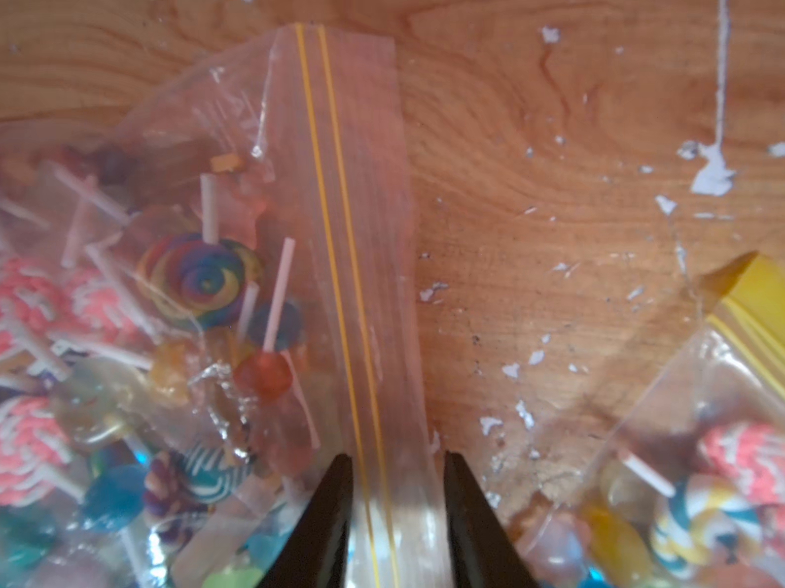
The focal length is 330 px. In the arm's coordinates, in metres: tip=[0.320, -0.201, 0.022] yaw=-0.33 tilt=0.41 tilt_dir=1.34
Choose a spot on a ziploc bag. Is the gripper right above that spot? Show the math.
Ziploc bag: at (717, 498)
Going straight down, the gripper lands at: (394, 452)
Gap right in the image: about 0.088 m
Gap up in the image: about -0.005 m
Image right, in the arm's axes = (cos(yaw), sin(yaw)) = (cos(-0.33), sin(-0.33)) = (0.946, -0.324)
Image up, in the arm's axes = (-sin(yaw), cos(yaw)) = (0.324, 0.946)
Move = gap right * image right + gap up * image up = 0.088 * (0.946, -0.324) + (-0.005) * (0.324, 0.946) = (0.082, -0.033) m
Target = tip + move = (0.320, -0.201) + (0.082, -0.033) = (0.402, -0.234) m
Distance to move = sqrt(0.082^2 + (-0.033)^2) = 0.088 m
Lined up (within 0.02 m)? 0.088 >= 0.02, so no
